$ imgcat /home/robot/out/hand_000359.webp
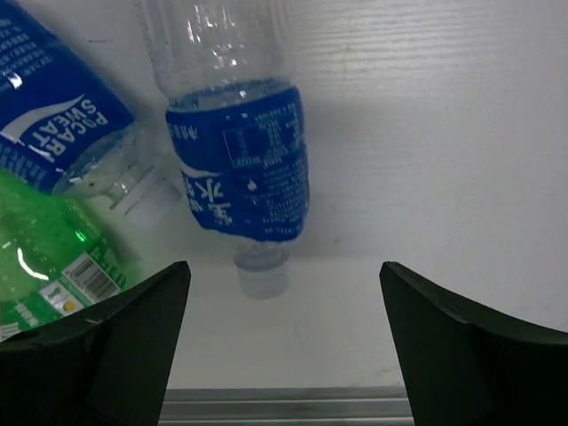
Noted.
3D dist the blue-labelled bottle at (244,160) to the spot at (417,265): 15.8 cm
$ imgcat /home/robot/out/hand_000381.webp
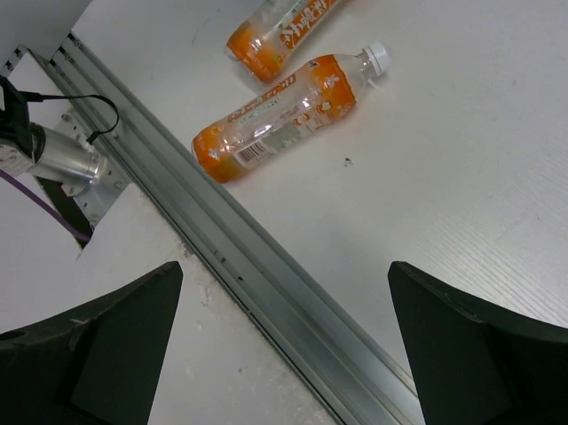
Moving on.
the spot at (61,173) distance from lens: 47.1 cm
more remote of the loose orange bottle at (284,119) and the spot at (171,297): the loose orange bottle at (284,119)
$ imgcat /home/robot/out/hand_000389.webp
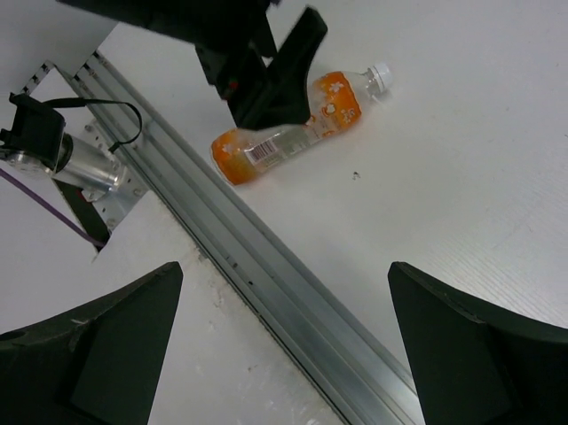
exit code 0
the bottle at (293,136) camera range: 39.3 cm
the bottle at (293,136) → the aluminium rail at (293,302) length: 18.7 cm
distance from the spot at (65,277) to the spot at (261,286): 33.2 cm
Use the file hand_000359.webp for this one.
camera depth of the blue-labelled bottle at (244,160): 15.0 cm
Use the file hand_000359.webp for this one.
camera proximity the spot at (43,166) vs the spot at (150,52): the spot at (43,166)
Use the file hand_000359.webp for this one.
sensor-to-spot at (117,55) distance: 18.7 cm
